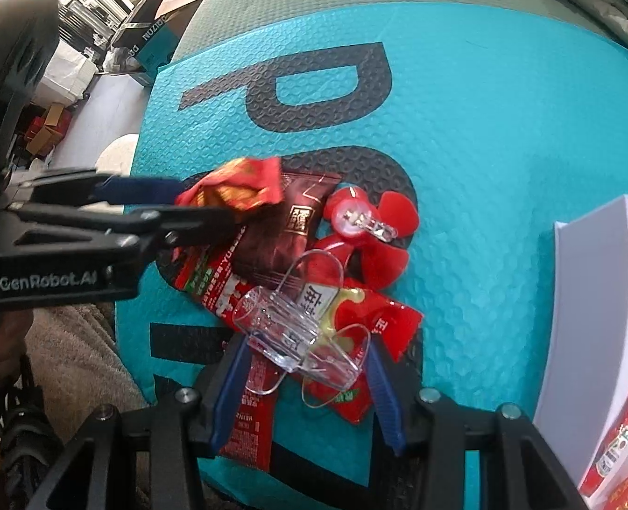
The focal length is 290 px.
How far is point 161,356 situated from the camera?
0.15 metres

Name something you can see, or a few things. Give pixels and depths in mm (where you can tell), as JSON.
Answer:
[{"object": "clear clip", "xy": [299, 333]}, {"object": "dark packet", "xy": [285, 231], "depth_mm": 122}, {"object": "teal mat", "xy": [495, 151], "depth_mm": 112}, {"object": "white box", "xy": [611, 314]}]

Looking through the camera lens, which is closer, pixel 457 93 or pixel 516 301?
pixel 516 301

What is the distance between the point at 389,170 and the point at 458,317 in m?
0.07

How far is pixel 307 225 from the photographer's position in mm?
120

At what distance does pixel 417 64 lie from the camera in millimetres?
132

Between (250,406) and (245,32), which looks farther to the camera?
(245,32)

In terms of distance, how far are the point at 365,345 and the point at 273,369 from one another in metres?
0.04

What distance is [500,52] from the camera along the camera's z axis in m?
0.12

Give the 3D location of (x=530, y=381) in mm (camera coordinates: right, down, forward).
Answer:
(99, 56, 91)

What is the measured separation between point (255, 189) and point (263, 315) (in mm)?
55

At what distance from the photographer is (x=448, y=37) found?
12.9cm

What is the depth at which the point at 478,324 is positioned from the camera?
0.10 meters

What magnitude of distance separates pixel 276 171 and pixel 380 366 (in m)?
0.09

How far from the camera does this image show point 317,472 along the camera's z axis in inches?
4.32

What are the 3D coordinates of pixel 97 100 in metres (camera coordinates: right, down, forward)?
(-1.190, -0.870, 1.056)

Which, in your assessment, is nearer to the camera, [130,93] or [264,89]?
[264,89]

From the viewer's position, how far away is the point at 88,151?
3.123 feet
